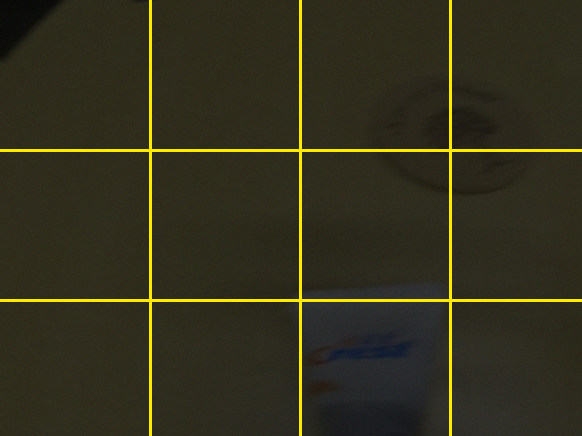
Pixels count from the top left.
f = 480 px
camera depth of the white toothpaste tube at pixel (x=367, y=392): 110 mm
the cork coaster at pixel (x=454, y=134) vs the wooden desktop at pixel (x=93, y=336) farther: the cork coaster
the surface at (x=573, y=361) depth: 184 mm
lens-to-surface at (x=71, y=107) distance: 337 mm
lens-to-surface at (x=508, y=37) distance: 332 mm
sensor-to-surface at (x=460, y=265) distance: 221 mm
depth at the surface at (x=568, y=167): 250 mm
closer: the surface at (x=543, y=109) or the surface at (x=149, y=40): the surface at (x=543, y=109)
